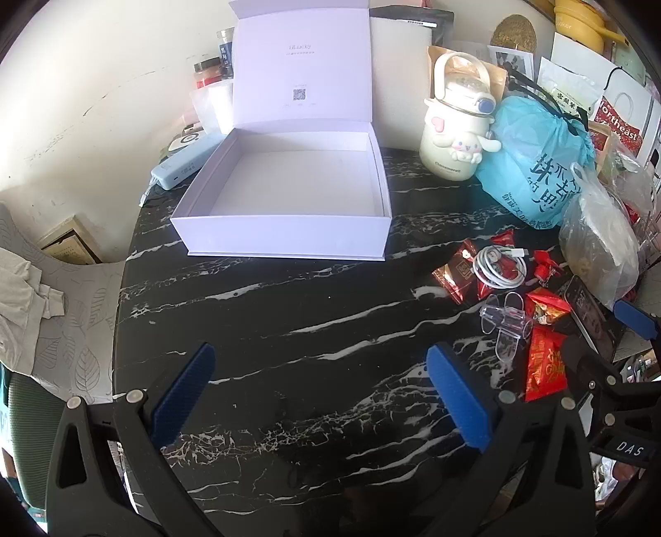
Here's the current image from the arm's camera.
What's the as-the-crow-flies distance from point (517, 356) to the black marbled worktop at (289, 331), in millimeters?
230 millimeters.

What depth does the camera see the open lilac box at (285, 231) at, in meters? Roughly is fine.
0.23 meters.

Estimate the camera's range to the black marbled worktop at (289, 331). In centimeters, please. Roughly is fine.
22 centimeters.

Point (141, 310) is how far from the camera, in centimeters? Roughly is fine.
23 centimeters.

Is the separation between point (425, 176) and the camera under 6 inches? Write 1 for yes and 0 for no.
0

